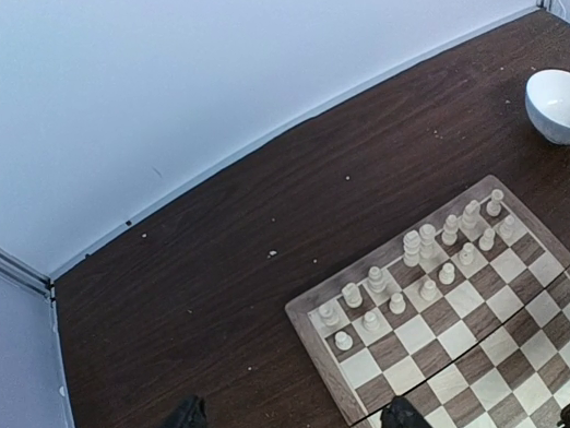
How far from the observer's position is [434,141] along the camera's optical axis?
1.540 feet

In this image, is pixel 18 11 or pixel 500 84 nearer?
pixel 18 11

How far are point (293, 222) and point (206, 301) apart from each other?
0.484 ft

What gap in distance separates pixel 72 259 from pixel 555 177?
75.0 centimetres

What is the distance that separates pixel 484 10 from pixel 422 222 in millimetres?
502

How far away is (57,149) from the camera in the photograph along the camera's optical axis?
440 millimetres

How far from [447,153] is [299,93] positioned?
9.57 inches

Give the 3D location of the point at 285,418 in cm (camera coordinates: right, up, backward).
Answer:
(0.0, -21.0, -33.8)

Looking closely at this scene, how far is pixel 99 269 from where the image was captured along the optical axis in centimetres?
52.6

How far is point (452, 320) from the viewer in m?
0.319

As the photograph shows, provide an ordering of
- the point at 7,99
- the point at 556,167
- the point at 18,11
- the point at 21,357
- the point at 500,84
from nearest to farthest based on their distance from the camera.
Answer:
the point at 18,11, the point at 7,99, the point at 556,167, the point at 21,357, the point at 500,84

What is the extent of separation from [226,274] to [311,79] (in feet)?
1.052

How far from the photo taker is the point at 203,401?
371mm

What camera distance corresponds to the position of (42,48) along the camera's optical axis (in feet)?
1.120

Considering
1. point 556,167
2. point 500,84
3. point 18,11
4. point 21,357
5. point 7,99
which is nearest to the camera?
point 18,11

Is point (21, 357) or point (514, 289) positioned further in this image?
point (21, 357)

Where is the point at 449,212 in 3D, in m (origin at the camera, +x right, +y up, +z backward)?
(0.183, 0.003, -0.382)

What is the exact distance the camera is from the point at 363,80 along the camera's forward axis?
57.8cm

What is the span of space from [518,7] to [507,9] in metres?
0.042

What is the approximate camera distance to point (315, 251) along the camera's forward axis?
0.433 metres

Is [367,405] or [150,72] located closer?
[367,405]

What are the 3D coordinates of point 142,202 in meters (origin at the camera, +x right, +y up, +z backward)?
(-0.231, 0.019, -0.568)

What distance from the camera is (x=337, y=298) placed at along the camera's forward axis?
369 mm
